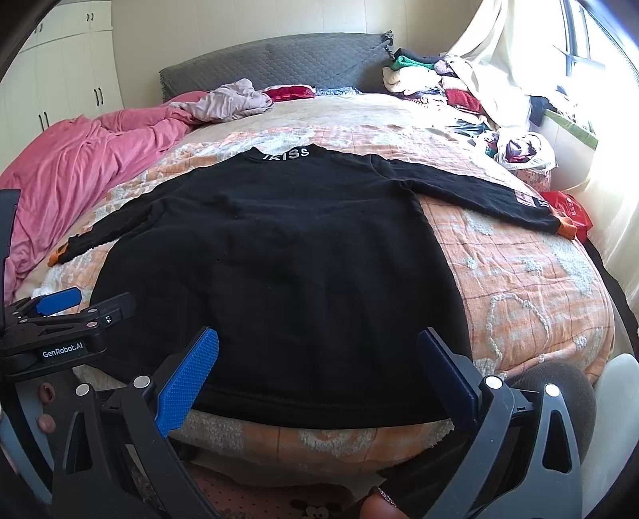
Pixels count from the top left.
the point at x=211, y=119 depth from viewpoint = 1.028 meters
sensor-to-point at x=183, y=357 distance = 0.080 meters
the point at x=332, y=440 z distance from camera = 0.160 meters
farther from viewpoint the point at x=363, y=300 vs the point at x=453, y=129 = the point at x=453, y=129
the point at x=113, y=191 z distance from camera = 0.445 meters
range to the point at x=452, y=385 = 0.072 meters
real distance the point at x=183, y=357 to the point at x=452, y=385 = 0.103 meters
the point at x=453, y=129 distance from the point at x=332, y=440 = 1.814 meters
